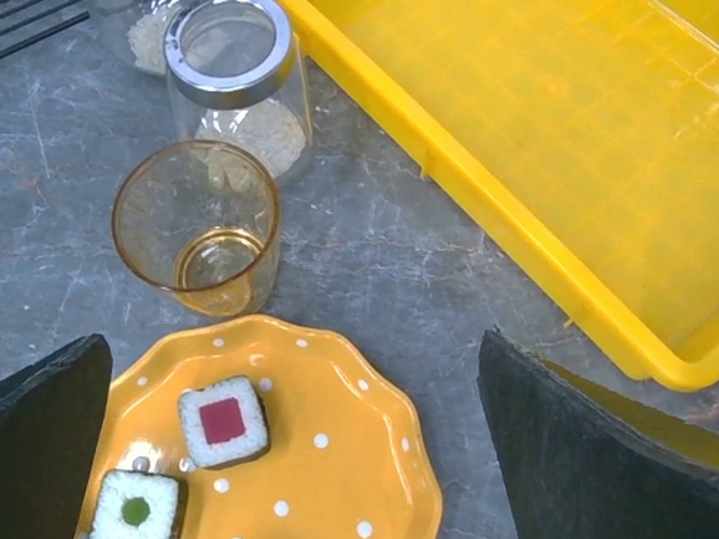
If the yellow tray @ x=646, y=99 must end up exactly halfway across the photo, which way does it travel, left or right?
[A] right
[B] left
B
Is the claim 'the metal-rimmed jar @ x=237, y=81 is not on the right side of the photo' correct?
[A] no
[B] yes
B
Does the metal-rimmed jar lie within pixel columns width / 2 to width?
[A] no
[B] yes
A
